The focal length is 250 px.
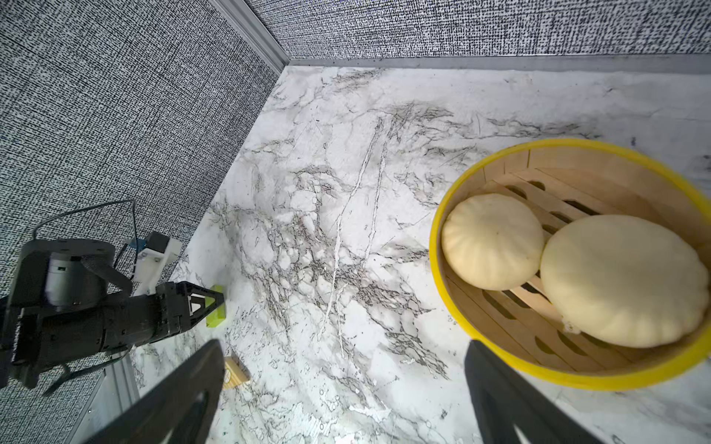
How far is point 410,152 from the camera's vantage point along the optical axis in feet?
1.090

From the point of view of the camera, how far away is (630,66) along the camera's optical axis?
0.239 metres

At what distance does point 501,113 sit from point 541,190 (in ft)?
0.365

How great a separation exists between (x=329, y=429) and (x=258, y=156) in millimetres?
448

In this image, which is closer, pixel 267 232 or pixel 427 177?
pixel 427 177

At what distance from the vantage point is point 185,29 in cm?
49.6

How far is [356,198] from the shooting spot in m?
0.356

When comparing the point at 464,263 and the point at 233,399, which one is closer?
the point at 464,263

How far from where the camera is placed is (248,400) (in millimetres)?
342

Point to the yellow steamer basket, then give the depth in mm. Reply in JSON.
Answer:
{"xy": [435, 238], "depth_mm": 217}

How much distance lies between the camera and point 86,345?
0.900 ft

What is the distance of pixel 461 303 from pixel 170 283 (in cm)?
37.2

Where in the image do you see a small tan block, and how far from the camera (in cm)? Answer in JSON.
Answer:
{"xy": [236, 369], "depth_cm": 36.2}

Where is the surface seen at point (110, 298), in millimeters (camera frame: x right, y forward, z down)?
(-285, 302, 98)

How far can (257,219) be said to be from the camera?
1.502 ft

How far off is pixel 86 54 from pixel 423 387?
675 millimetres

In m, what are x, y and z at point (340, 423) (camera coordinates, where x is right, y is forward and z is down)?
(-0.006, 0.270, 0.214)

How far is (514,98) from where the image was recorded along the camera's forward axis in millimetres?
283
